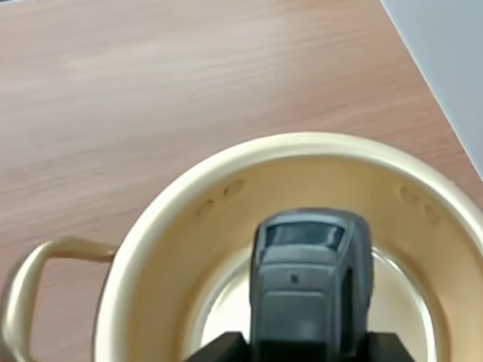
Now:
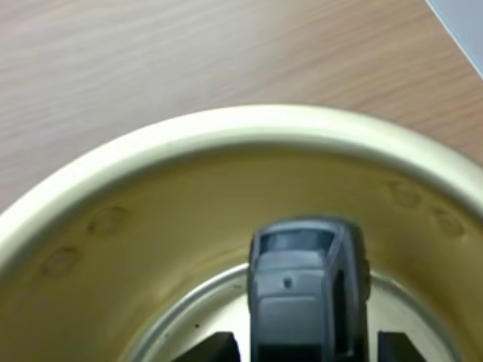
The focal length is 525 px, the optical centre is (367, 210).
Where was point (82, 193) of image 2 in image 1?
[229, 171]
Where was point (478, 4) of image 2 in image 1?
[458, 84]
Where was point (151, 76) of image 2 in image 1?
[226, 100]
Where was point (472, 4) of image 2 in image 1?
[454, 84]
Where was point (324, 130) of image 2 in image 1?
[370, 153]
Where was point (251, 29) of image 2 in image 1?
[299, 76]
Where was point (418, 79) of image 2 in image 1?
[412, 127]
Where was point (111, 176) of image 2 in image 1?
[247, 163]
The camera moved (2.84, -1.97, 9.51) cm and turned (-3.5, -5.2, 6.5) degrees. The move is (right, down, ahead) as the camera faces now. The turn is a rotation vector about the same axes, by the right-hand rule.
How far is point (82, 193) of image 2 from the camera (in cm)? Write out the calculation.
Match in image 1: (229, 171)
Lens distortion: small
Corrected for the turn = (229, 171) rotated by (3.5, 5.2, -6.5) degrees = (273, 153)
Shift in x = 273 − 82 = 191 px
Pixels from centre = 273 − 367 = -94 px
Depth = (focal length × move right − pixels from centre × move ahead) ÷ shift = (525 × 2.84 − (-94) × 9.51) ÷ 191 = (1491 − (-893.94)) ÷ 191 = 2384.94 ÷ 191 = 12.5 cm
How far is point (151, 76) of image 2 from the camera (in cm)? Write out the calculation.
Match in image 1: (226, 100)
Lens distortion: small
Corrected for the turn = (226, 100) rotated by (3.5, 5.2, -6.5) degrees = (261, 83)
Shift in x = 261 − 151 = 110 px
Pixels from centre = 261 − 367 = -106 px
Depth = (focal length × move right − pixels from centre × move ahead) ÷ shift = (525 × 2.84 − (-106) × 9.51) ÷ 110 = (1491 − (-1008.06)) ÷ 110 = 2499.06 ÷ 110 = 22.7 cm
